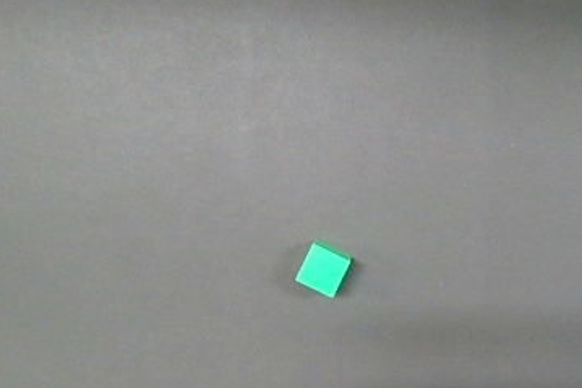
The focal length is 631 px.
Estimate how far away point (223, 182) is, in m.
0.554
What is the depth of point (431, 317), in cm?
57.1
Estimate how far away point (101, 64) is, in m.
0.537
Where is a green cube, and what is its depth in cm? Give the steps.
Pixel: (323, 270)
Endpoints: (303, 259), (346, 280)
Apparent size = sqrt((346 - 303)^2 + (280 - 259)^2) = 48 px
Real size: about 4.3 cm
Depth = focal length * real size / apparent size = 631 * 4.3 / 48 = 56.5 cm
